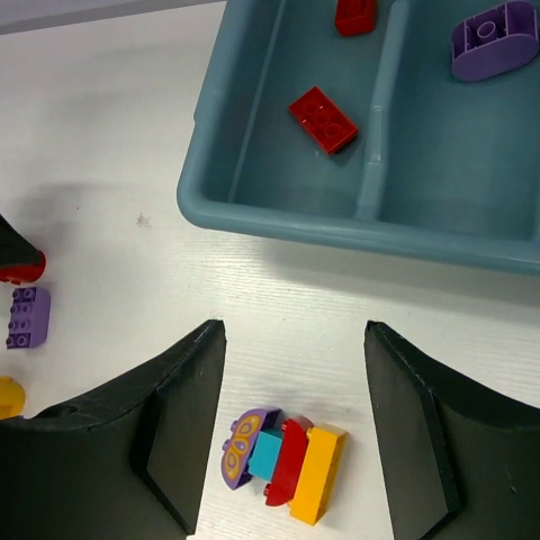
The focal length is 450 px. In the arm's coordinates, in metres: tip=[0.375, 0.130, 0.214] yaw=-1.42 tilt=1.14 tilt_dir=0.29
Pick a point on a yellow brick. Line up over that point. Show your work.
Yellow brick: at (308, 506)
Going straight down, the gripper lands at: (377, 362)
Error right in the picture ≈ -0.049 m
Error up in the picture ≈ -0.100 m
Picture right, in the arm's axes = (cos(yaw), sin(yaw)) = (cos(-1.42), sin(-1.42)) = (0.150, -0.989)
Picture up, in the arm's axes = (-sin(yaw), cos(yaw)) = (0.989, 0.150)
Move = error right × picture right + error up × picture up = -0.049 × (0.150, -0.989) + (-0.100) × (0.989, 0.150) = (-0.106, 0.033) m
Goal = tip + move = (0.375, 0.130) + (-0.106, 0.033) = (0.269, 0.163) m
Distance to move = √((-0.106)² + 0.033²) = 0.111 m
Lined up already (within 0.02 m)? 0.111 ≥ 0.02, so no
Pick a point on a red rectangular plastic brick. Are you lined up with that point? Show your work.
Red rectangular plastic brick: at (323, 120)
Going straight down, the gripper lands at: (377, 362)
Error right in the picture ≈ -0.034 m
Error up in the picture ≈ 0.205 m
Picture right, in the arm's axes = (cos(yaw), sin(yaw)) = (cos(-1.42), sin(-1.42)) = (0.150, -0.989)
Picture up, in the arm's axes = (-sin(yaw), cos(yaw)) = (0.989, 0.150)
Move = error right × picture right + error up × picture up = -0.034 × (0.150, -0.989) + 0.205 × (0.989, 0.150) = (0.198, 0.064) m
Goal = tip + move = (0.375, 0.130) + (0.198, 0.064) = (0.573, 0.194) m
Distance to move = √(0.198² + 0.064²) = 0.208 m
Lined up (within 0.02 m)? 0.208 ≥ 0.02, so no
